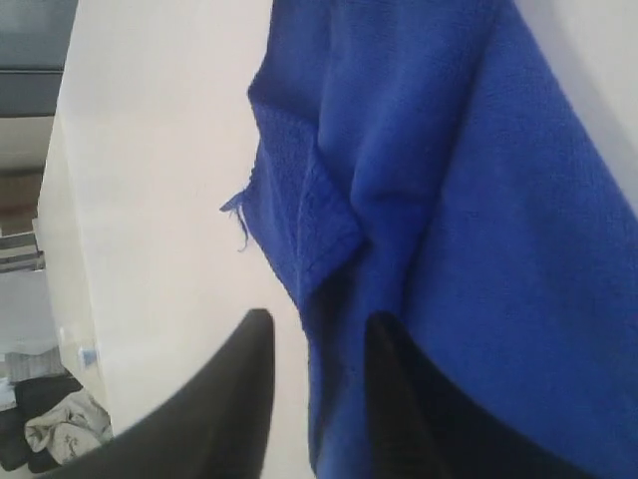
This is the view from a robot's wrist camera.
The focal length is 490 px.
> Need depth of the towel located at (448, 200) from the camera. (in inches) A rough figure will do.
6 inches
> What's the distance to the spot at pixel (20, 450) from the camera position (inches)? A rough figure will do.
119 inches
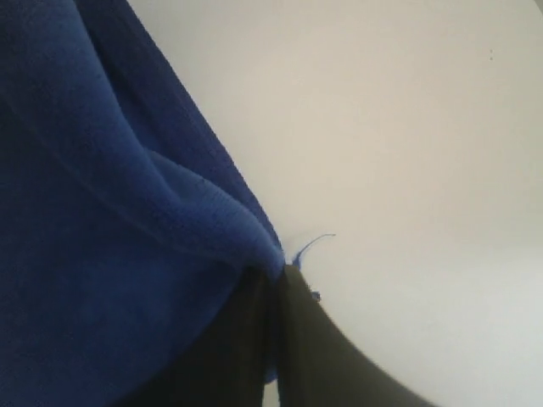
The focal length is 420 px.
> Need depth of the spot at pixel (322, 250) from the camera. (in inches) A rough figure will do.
9 inches
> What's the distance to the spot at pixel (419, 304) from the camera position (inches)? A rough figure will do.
9 inches
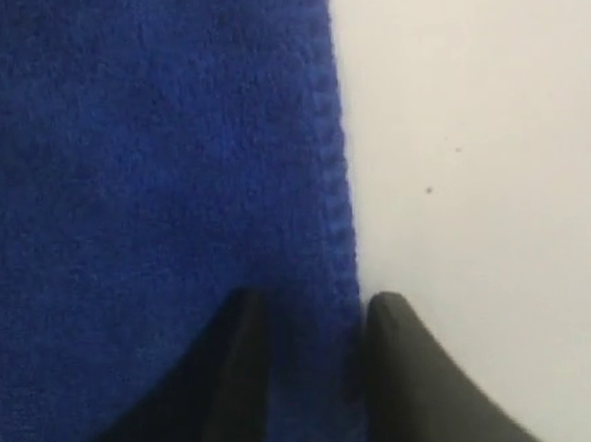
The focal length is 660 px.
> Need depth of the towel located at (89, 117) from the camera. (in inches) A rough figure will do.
5 inches
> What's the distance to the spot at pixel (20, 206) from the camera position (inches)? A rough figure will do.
5 inches
